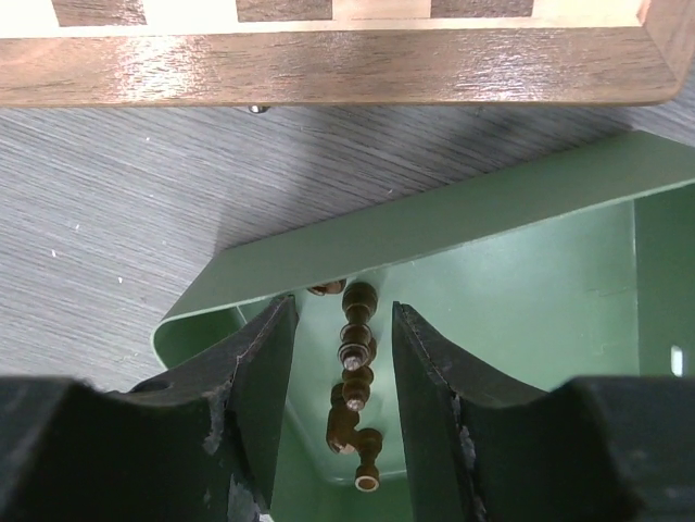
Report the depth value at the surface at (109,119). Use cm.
Approx. 17.8 centimeters
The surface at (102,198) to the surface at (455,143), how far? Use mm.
Approx. 161 millimeters
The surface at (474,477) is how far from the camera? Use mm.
Approx. 62 millimeters
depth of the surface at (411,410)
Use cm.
Approx. 10.3 centimeters
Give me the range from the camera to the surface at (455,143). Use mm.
Approx. 172 millimeters
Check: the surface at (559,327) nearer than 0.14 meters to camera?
Nope
